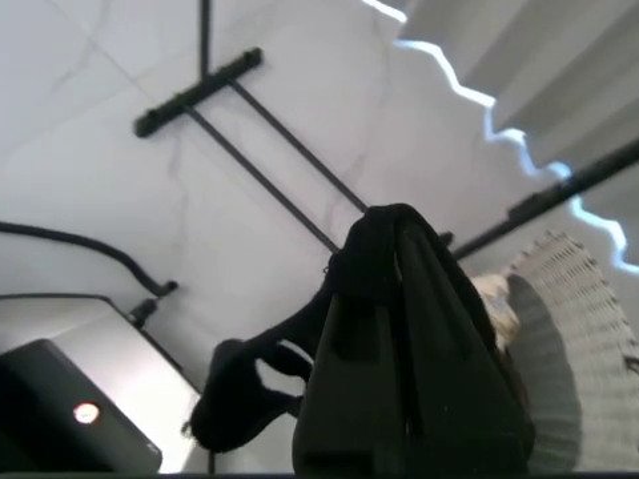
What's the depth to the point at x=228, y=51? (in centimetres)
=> 117.8 centimetres.
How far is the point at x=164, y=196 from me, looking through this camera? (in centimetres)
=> 100.9 centimetres.
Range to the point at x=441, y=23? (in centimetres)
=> 126.5 centimetres.
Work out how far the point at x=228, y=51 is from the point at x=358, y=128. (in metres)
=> 0.408 metres.
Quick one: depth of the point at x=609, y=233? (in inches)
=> 52.1 inches.
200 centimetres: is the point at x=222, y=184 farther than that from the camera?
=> Nope.
